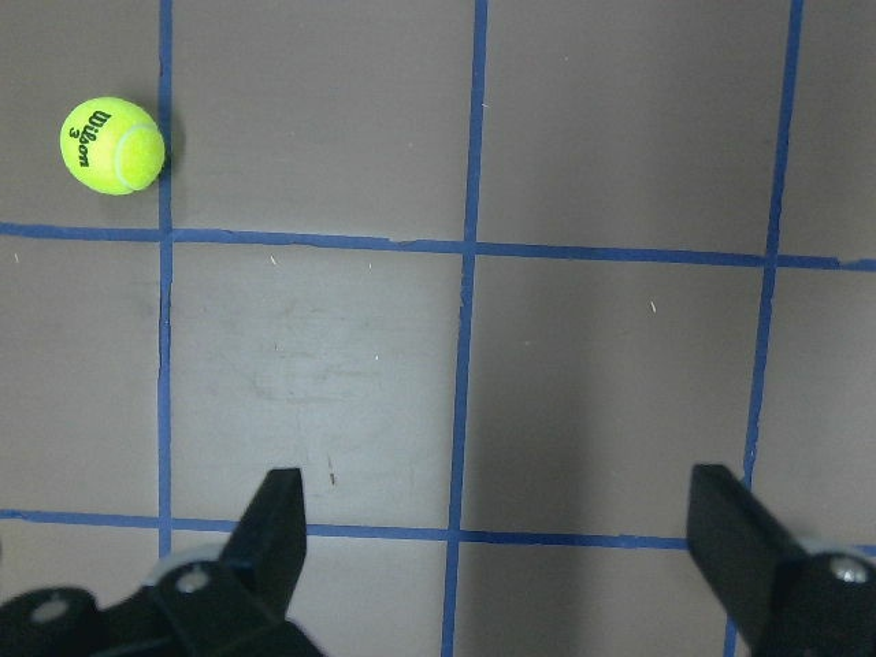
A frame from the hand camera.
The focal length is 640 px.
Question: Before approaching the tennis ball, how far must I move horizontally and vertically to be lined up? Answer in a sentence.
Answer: Before approaching the tennis ball, the arm must first move 25.0cm left and 10.6cm up.

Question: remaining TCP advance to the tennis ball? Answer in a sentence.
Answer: Ignoring sideways offset, the tennis ball is ahead of the fingertips along the gripper's pointing direction by 30.2cm.

